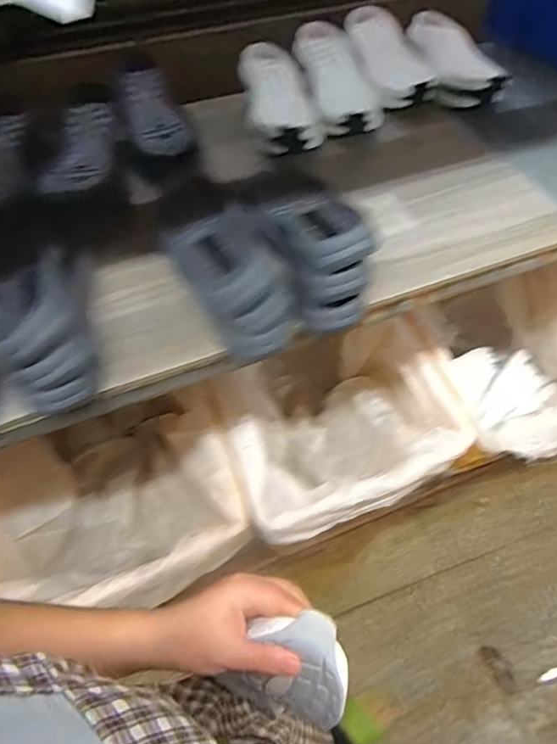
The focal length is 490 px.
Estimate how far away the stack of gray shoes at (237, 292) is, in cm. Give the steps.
Opposite edges: (199, 218), (281, 348)
Actual span ≈ 18.7 cm
Span in the image = √((281 - 199)² + (348 - 218)²) = 154 px
Distance from the camera = focal length × actual span / span in the image = 490 × 18.7 / 154 = 59.5 cm
